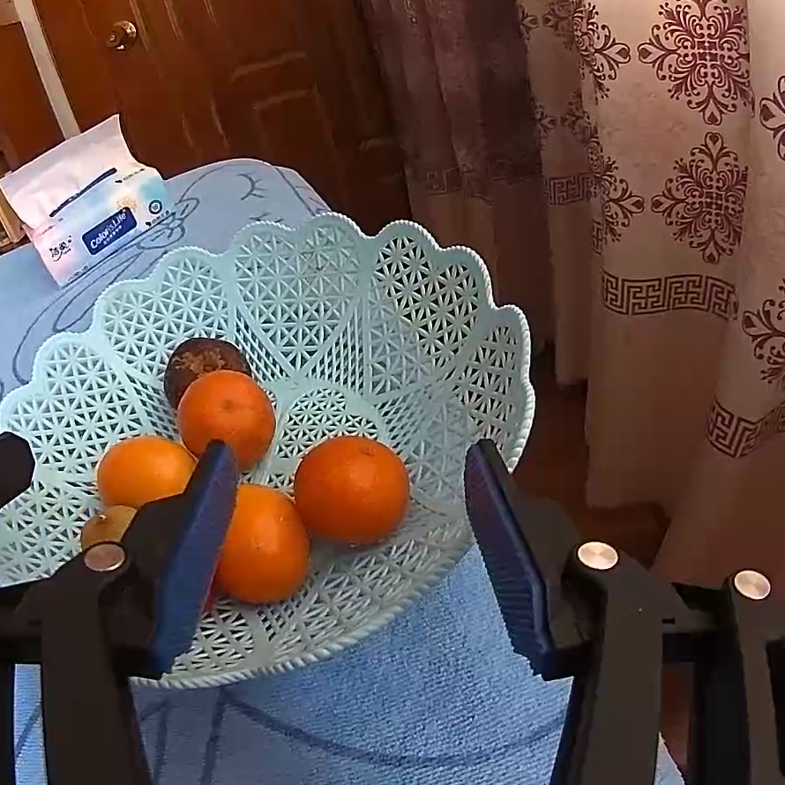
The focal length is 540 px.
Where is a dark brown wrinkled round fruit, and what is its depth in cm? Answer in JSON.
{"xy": [202, 354], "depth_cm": 24.1}
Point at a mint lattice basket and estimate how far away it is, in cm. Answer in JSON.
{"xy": [384, 333], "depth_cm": 24.0}
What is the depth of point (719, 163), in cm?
43.5
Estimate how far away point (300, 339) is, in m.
0.26
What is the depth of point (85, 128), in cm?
119.6
